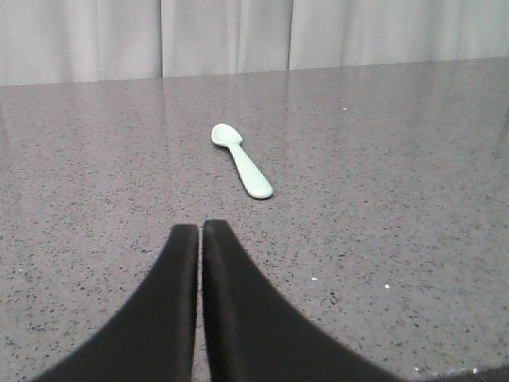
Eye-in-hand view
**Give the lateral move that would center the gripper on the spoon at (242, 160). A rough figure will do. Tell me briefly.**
For the spoon at (242, 160): 0.05m to the right.

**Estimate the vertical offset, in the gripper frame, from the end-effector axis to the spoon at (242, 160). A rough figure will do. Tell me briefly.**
Go 0.11m down.

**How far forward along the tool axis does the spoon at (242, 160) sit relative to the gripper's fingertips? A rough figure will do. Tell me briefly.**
I'd say 0.31m.

